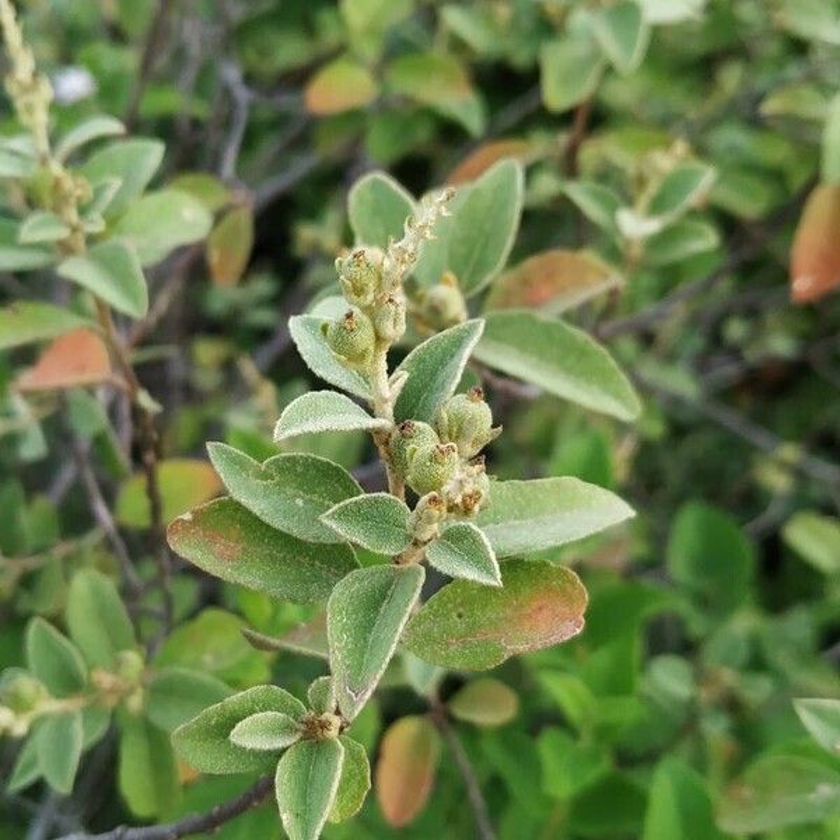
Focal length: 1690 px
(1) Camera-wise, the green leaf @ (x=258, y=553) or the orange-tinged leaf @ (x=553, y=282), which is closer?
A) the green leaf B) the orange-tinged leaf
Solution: A
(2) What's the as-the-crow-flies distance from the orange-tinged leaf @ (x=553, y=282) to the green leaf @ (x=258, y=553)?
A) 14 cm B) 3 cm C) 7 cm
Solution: C
